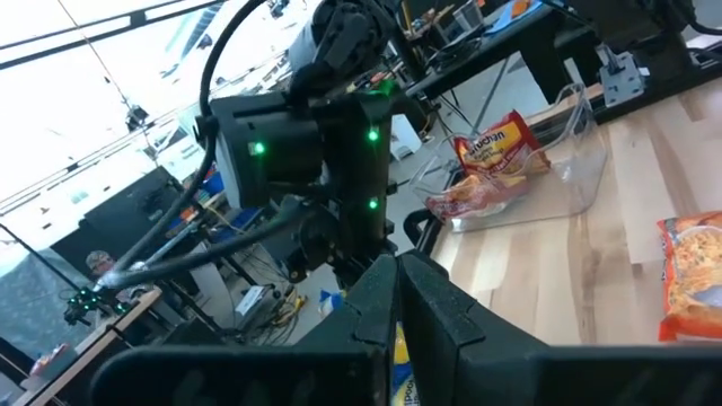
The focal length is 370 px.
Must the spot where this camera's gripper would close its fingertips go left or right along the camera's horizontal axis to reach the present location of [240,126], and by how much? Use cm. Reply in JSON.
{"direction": "left", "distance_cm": 8.9}

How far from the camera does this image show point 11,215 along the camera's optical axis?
3394mm

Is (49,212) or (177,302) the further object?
(49,212)

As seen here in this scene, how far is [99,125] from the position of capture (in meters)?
3.742

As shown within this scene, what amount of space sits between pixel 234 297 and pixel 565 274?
3759 millimetres

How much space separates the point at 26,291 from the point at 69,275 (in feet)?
1.163

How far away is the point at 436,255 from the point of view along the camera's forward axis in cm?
58.6

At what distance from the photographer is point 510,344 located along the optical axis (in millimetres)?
58

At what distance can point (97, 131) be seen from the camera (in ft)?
12.236

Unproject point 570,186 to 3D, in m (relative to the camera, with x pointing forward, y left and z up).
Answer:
(0.502, -0.285, 0.027)

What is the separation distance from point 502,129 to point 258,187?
42.2cm

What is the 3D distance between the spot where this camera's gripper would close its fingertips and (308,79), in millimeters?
179

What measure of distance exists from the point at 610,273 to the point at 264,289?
3361mm

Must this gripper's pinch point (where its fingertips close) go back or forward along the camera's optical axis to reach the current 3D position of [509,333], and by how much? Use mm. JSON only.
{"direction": "back", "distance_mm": 48}

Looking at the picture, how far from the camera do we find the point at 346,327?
0.064 metres

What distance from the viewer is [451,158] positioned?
0.602 metres

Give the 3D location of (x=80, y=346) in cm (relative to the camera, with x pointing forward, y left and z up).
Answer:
(245.2, 192.4, -95.4)

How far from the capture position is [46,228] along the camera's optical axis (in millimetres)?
3532

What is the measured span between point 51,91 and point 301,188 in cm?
454.5

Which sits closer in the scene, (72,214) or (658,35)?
(658,35)

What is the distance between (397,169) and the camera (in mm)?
4277

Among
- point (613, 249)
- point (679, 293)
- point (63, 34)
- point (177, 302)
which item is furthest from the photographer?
point (63, 34)

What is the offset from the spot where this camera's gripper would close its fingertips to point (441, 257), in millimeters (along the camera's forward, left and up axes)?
(461, -111, -61)

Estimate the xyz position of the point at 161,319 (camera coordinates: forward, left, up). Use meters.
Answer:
(2.755, 1.537, -0.862)

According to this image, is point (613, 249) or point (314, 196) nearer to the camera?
point (314, 196)

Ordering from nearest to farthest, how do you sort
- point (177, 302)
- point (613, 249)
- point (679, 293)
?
1. point (679, 293)
2. point (613, 249)
3. point (177, 302)

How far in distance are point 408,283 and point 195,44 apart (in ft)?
16.094
